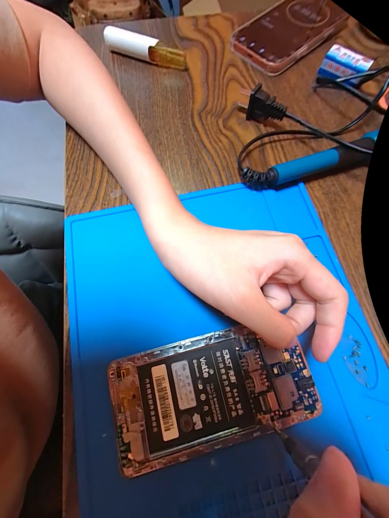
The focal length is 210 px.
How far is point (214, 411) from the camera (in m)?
0.143
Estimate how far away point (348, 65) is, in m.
0.225
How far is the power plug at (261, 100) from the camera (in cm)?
21.6
